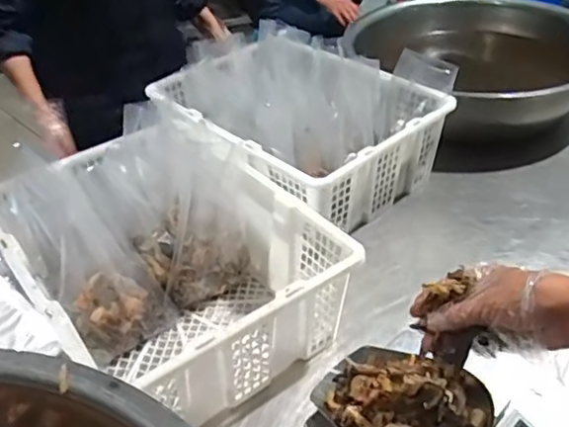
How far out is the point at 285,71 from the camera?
3.671 ft

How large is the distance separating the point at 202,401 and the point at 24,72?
3.119 feet

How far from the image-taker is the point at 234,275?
0.905m

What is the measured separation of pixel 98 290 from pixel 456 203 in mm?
633

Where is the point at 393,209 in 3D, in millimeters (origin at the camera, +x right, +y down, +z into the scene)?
(195, -8, 1055)

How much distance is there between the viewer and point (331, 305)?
32.28 inches

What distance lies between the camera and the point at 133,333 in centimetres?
82.1

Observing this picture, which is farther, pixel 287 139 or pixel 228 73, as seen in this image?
pixel 228 73

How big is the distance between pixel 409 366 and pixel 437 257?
1.233ft

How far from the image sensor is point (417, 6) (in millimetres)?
1486

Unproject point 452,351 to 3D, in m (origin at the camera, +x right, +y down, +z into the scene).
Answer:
(0.146, 0.120, 0.513)

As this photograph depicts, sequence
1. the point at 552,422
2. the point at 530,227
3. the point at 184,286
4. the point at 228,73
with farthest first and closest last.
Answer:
the point at 228,73 → the point at 530,227 → the point at 184,286 → the point at 552,422

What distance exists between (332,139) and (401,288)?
0.276 metres

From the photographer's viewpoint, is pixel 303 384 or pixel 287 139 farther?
pixel 287 139

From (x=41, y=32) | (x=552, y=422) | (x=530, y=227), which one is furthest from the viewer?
(x=41, y=32)

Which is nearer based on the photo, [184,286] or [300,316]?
[300,316]

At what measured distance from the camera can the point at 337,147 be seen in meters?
1.005

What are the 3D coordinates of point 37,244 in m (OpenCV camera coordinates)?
(-0.374, 0.047, 0.894)

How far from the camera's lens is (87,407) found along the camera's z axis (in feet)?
1.838

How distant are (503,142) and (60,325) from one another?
910 millimetres

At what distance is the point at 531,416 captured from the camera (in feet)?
2.405

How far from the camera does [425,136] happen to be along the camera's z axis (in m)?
1.038

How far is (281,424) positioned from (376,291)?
27.1 centimetres
